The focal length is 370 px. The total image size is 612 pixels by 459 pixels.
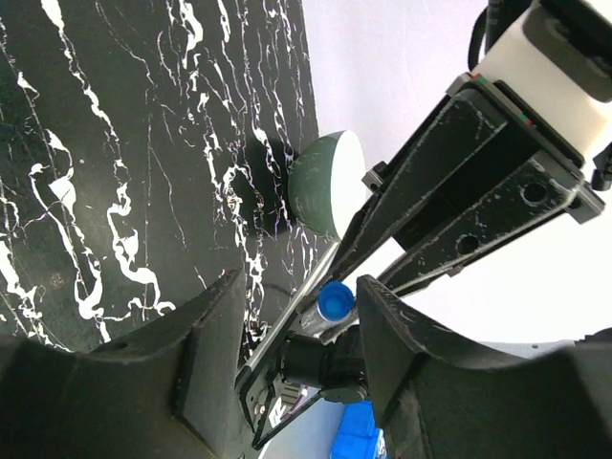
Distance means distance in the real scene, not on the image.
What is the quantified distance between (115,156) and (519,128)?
246 millimetres

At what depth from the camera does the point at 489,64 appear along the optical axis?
0.492 feet

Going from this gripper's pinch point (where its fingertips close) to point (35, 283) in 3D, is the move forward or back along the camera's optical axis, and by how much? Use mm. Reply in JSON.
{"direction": "forward", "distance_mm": 65}

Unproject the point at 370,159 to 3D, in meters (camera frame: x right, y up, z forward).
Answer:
(0.111, 0.130, 0.657)

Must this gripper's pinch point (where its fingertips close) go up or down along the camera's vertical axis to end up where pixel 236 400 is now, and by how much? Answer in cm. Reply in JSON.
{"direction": "down", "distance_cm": 16.4}

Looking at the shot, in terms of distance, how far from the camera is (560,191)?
0.135m

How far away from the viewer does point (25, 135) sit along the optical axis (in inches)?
8.08

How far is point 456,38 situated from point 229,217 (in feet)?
1.389

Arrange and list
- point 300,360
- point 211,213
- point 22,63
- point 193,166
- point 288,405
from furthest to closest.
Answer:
point 288,405 → point 300,360 → point 211,213 → point 193,166 → point 22,63

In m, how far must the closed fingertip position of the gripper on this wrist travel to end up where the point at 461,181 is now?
0.087

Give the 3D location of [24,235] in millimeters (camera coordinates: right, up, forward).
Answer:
(-159, -1, 208)

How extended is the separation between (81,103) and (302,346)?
1.189ft

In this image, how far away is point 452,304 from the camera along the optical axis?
0.734 m

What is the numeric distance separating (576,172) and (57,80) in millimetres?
272

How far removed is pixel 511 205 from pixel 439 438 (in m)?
0.109

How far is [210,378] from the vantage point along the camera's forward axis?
8.7cm

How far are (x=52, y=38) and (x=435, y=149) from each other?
226mm

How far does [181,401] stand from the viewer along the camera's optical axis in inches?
2.61

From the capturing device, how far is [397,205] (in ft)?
0.544

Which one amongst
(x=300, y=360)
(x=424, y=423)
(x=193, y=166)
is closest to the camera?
(x=424, y=423)

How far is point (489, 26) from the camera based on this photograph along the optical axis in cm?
19.3

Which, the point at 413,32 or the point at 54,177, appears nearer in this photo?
the point at 54,177

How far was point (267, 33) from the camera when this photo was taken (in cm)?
43.8

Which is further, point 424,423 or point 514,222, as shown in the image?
point 514,222

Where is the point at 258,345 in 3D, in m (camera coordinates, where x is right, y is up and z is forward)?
(-0.059, -0.137, 0.455)

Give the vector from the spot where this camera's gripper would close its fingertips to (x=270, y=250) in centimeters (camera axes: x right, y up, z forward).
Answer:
(-4.5, -0.2, 32.0)

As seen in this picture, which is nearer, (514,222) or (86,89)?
(514,222)
